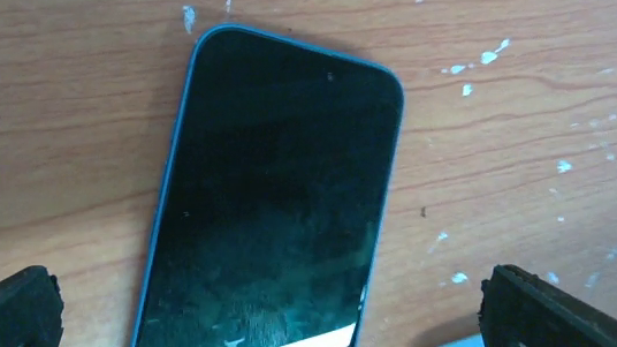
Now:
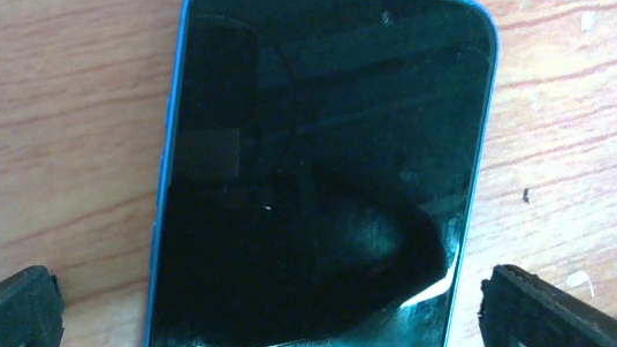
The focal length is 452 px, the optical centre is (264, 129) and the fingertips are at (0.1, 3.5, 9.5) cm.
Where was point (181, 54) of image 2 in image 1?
[187, 91]
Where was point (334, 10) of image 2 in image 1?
[294, 69]
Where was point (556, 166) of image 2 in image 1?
[445, 192]
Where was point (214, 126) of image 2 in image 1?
[205, 144]
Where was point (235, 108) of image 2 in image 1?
[221, 132]
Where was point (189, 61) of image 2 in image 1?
[192, 97]
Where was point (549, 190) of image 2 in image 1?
[440, 209]
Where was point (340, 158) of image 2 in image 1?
[292, 174]
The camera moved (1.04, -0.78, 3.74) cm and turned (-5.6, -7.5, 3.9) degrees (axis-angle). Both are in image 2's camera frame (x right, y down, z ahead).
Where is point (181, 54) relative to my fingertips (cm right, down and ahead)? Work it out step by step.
In image 1: (187, 91)
Lens distortion: small
Corrected for the turn = (187, 91) rotated by (5.6, 7.5, -3.9) degrees = (242, 50)
Disparity in x = 242 - 181 = 61 px
Pixels from centre = 242 - 264 = -22 px
Depth = (focal length * move right - pixels from centre * move ahead) / disparity = (452 * 1.04 - (-22) * 3.74) / 61 = (470.08 - (-82.28)) / 61 = 552.36 / 61 = 9.1 cm
Right of the camera = (x - centre x) * depth / focal length = (181 - 264) * 9.1 / 452 = -1.7 cm
Down from the camera = (y - centre y) * depth / focal length = (54 - 129) * 9.1 / 452 = -1.5 cm
From the fingertips = (right, down, depth) - fingertips = (-1.7, -1.5, 9.1) - (0.1, 3.5, 9.5) = (-1.8, -5.0, -0.4) cm
Is that point where the fingertips would close? no
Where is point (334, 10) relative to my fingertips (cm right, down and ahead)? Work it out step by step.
In image 1: (294, 69)
Lens distortion: small
Corrected for the turn = (294, 69) rotated by (5.6, 7.5, -3.9) degrees = (350, 18)
Disparity in x = 350 - 334 = 16 px
Pixels from centre = 350 - 264 = 86 px
Depth = (focal length * move right - pixels from centre * move ahead) / disparity = (452 * 1.04 - 86 * 3.74) / 16 = (470.08 - 321.64) / 16 = 148.44 / 16 = 9.3 cm
Right of the camera = (x - centre x) * depth / focal length = (334 - 264) * 9.3 / 452 = 1.4 cm
Down from the camera = (y - centre y) * depth / focal length = (10 - 129) * 9.3 / 452 = -2.4 cm
From the fingertips = (right, down, depth) - fingertips = (1.4, -2.4, 9.3) - (0.1, 3.5, 9.5) = (1.3, -5.9, -0.2) cm
Is that point where the fingertips would close? no
